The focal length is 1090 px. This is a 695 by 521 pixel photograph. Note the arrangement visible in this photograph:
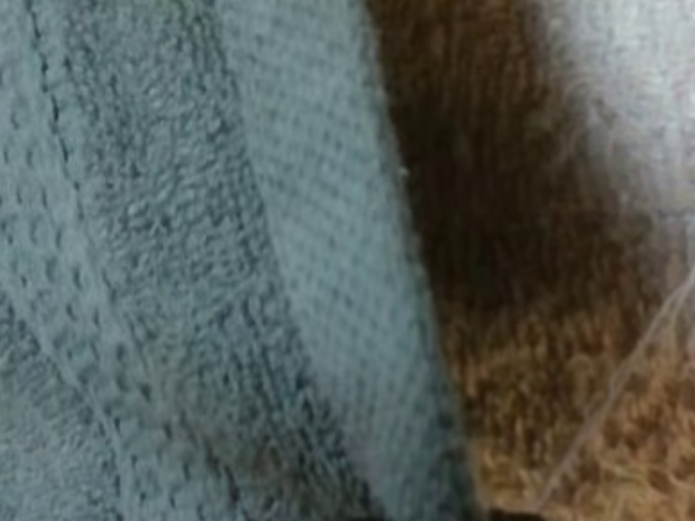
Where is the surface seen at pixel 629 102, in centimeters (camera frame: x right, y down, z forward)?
(4.1, -2.3, 15.9)

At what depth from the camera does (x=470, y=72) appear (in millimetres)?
166

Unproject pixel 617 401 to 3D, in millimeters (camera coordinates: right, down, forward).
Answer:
(41, 22, 165)

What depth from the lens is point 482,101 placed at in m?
0.17

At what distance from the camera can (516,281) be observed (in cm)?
16.8

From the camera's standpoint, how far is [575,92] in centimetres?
16.1

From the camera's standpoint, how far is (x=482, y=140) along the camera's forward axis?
16.7 cm

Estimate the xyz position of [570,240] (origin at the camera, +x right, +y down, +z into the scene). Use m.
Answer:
(0.034, -0.003, 0.164)

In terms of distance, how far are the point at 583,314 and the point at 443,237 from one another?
0.081 ft

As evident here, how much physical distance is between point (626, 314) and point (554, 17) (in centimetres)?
4.5

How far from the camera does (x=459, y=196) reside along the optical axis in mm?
169

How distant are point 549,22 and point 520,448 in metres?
0.07

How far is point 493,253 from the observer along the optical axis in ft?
0.55

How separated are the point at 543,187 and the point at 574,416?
3.6 centimetres

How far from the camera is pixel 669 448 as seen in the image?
16.3cm

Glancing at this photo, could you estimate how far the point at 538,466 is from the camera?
17.1 centimetres

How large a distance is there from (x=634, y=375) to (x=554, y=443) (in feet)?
0.06

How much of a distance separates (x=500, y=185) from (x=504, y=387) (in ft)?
0.10
